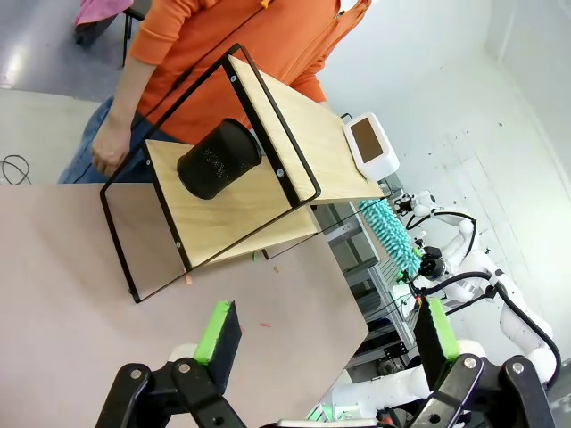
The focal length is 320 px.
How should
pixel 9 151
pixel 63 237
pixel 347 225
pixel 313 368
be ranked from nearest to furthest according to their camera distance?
pixel 63 237 < pixel 313 368 < pixel 9 151 < pixel 347 225

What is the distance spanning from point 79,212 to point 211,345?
0.474 m

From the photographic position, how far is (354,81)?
2.956m

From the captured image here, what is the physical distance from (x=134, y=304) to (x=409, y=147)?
3545 mm

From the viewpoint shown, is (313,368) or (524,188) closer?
(313,368)

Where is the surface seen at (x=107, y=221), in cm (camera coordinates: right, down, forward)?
(-30.7, 0.5, 49.8)

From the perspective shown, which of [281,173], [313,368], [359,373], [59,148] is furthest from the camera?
[359,373]

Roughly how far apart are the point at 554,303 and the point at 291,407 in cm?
370.6

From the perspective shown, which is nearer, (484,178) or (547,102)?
(547,102)

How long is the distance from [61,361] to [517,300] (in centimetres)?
110.4

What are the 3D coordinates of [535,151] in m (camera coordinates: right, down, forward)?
(2.681, -0.727, 2.690)

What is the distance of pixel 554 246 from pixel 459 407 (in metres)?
3.882

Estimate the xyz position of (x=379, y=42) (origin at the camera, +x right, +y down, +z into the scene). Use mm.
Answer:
(806, -1523, 2428)

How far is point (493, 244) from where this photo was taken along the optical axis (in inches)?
119.50

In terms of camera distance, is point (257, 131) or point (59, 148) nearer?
point (257, 131)

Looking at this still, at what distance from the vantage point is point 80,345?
36.6 centimetres

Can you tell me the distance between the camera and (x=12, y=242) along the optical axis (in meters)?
0.340

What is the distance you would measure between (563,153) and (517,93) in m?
0.834

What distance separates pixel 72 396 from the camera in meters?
0.317

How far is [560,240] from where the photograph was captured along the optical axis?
2616 millimetres

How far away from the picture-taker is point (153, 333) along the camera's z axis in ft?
1.559

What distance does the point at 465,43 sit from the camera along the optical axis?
8.650ft

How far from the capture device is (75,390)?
0.324 m
